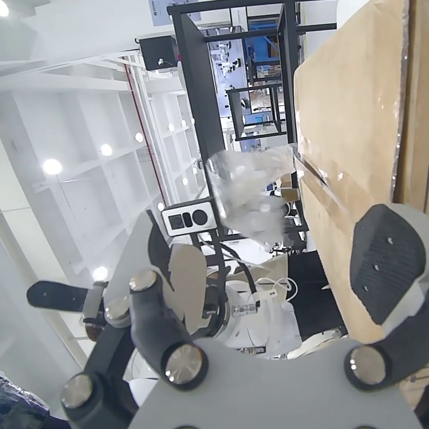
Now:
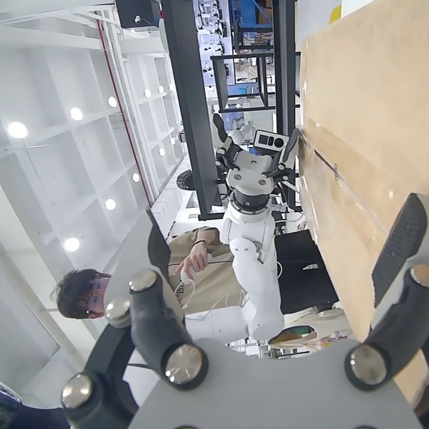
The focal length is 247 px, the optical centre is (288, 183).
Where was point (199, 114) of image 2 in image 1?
[215, 143]
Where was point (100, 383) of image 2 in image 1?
on the gripper
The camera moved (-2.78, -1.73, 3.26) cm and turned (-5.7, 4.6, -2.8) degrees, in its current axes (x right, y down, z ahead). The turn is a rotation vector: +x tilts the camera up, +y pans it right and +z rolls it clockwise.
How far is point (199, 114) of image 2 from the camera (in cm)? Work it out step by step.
Same point in image 1: (215, 143)
Lens distortion: small
Corrected for the turn = (215, 143) rotated by (5.7, -4.6, 2.8) degrees = (194, 112)
Shift in x = 194 − 199 = -5 px, too small to triangulate
Depth ≈ 90.1 cm
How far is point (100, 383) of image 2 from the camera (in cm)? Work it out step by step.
Same point in image 1: it moves with the camera, so can't triangulate
Depth ≈ 6.1 cm
